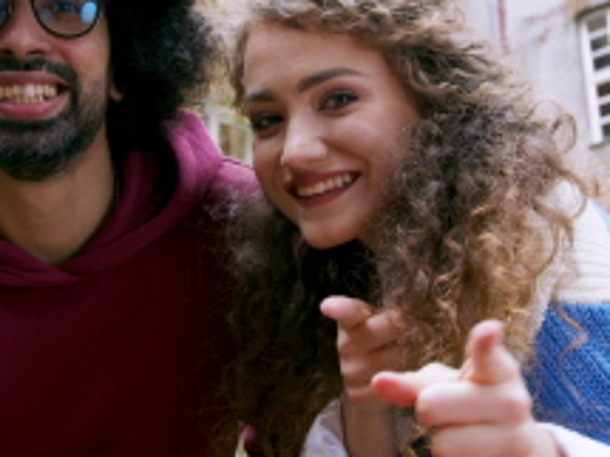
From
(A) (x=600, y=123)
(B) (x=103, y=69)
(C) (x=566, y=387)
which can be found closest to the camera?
(C) (x=566, y=387)

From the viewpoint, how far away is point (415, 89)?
1.73 m

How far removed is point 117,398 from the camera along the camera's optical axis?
6.70 feet

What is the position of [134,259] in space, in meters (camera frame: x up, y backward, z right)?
(-0.07, -2.11, -0.38)

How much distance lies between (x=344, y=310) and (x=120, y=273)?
2.70 feet

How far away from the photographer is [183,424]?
2143 millimetres

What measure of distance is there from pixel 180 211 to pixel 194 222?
2.2 inches

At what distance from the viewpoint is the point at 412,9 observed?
1.75 meters

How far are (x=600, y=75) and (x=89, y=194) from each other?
9.86 metres

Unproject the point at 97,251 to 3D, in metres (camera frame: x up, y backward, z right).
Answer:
(-0.05, -2.07, -0.45)

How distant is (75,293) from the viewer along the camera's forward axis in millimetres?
2041

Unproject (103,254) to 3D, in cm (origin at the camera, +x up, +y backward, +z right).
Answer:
(-5, -206, -44)

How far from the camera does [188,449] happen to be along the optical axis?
85.3 inches

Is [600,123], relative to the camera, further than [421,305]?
Yes

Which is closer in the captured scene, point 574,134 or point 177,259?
point 574,134

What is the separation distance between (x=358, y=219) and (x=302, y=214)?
12 cm

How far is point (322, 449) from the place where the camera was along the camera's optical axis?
1.70 metres

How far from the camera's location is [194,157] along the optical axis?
2.30 metres

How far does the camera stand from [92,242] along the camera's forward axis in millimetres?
2146

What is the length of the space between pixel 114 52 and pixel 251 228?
72cm

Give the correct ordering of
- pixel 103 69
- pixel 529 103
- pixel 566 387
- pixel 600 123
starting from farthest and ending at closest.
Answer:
pixel 600 123
pixel 103 69
pixel 529 103
pixel 566 387

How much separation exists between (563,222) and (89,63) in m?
1.11

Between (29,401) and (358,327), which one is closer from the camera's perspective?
(358,327)
